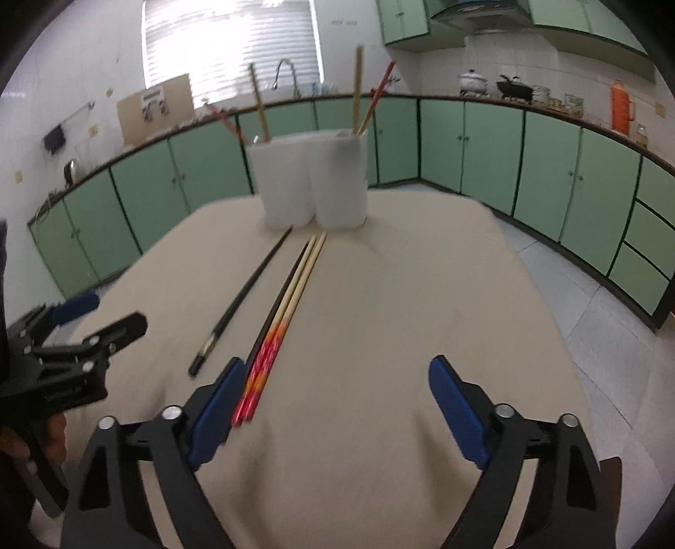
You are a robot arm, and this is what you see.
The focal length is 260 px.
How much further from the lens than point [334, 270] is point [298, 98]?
1.018 meters.
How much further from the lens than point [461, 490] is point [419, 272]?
0.148 meters.
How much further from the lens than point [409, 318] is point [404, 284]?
0.034 meters.
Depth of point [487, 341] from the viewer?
0.167 meters.
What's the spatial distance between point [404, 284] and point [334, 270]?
0.071 meters.
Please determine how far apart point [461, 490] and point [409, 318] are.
0.132 meters.
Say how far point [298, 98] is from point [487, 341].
1.672 meters.
